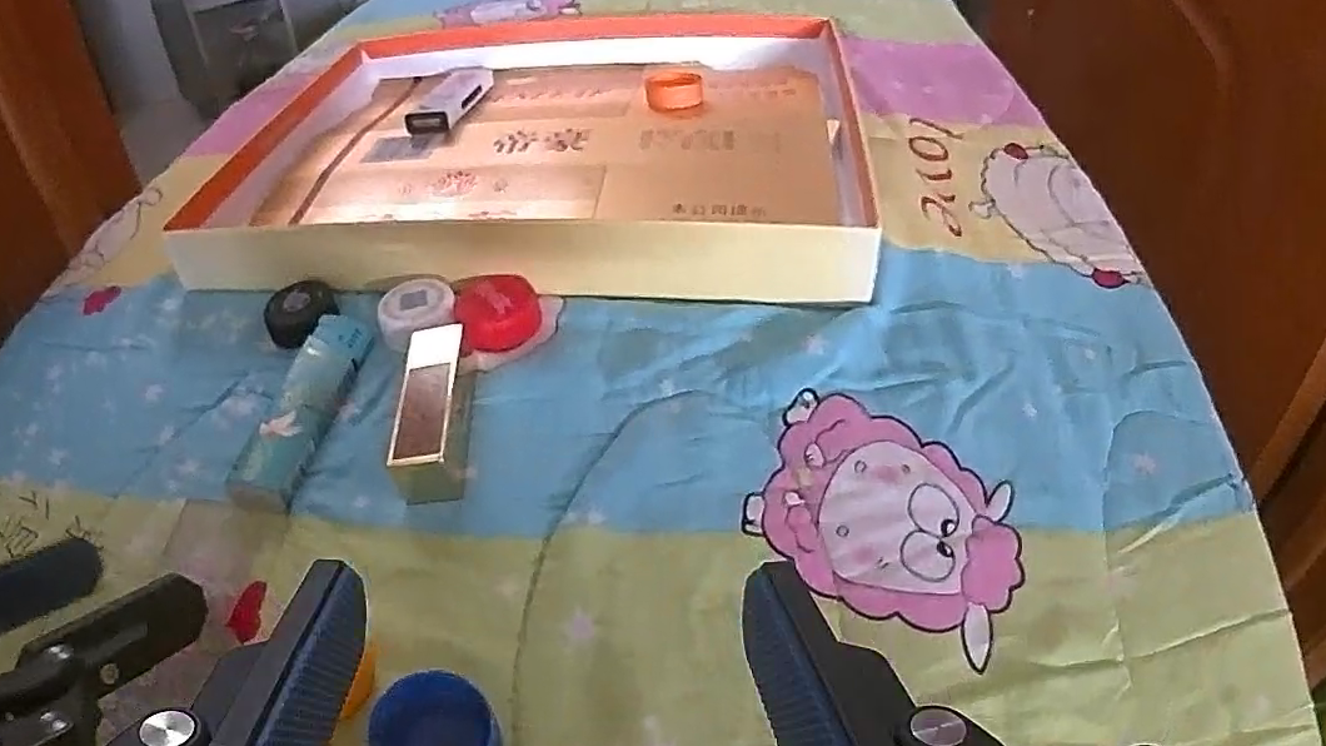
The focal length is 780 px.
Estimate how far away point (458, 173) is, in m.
0.362
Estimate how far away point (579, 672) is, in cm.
18.0
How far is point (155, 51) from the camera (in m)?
2.447
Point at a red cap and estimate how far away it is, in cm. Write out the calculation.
Pixel: (494, 304)
Endpoints: (455, 320), (540, 306)
Size in the image = √((540 - 455)² + (320 - 306)²) = 86 px
Real size ≈ 3.0 cm
Depth = focal length × real size / size in the image = 780 × 3.0 / 86 = 27.2 cm
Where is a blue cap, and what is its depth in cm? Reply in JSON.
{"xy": [432, 729], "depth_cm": 16.9}
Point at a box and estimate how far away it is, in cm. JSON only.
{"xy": [577, 185], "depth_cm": 33.9}
